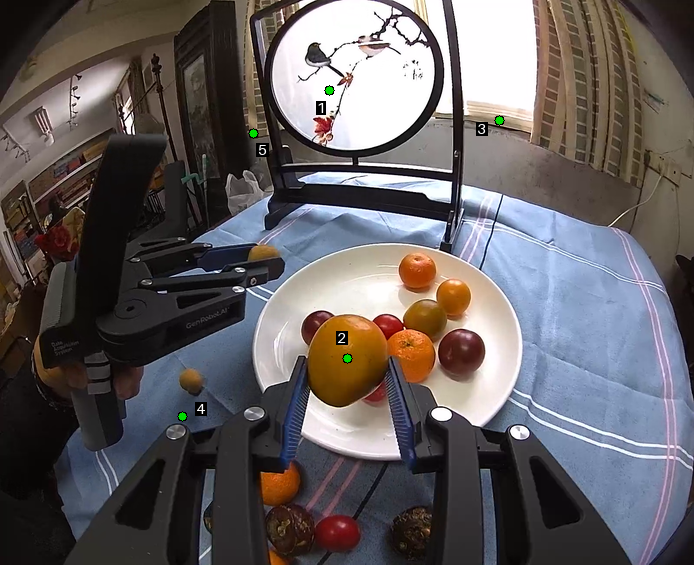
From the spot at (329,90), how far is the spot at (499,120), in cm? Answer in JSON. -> {"result_cm": 75.2}
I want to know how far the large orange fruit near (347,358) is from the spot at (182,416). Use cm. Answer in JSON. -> {"result_cm": 22.4}
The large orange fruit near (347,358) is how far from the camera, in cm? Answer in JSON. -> {"result_cm": 10.1}
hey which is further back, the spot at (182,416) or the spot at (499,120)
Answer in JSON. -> {"result": "spot at (499,120)"}
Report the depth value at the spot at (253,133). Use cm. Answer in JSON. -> {"result_cm": 98.9}
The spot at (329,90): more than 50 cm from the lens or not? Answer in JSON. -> {"result": false}
